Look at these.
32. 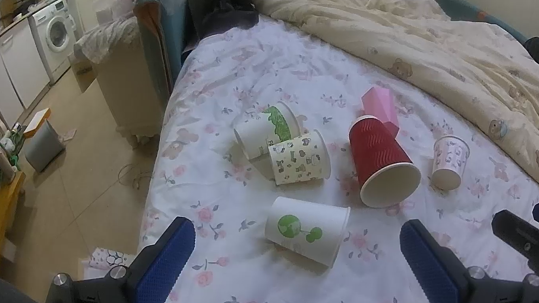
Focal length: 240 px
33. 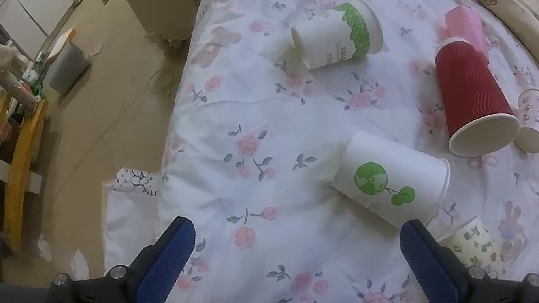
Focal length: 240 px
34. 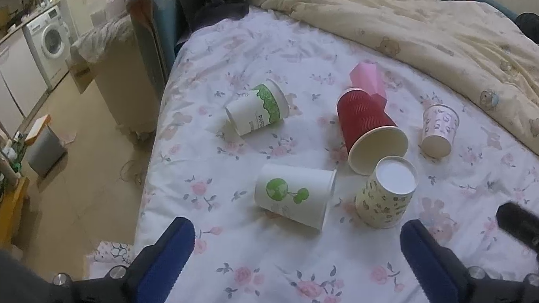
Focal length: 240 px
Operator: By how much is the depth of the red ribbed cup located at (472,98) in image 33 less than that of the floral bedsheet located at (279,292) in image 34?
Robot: 3.1 centimetres
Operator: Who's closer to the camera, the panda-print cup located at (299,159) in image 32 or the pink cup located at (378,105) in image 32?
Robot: the panda-print cup
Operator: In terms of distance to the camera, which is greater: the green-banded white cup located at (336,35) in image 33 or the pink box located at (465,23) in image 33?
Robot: the pink box
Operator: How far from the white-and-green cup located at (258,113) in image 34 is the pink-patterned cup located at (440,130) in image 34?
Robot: approximately 28.4 centimetres
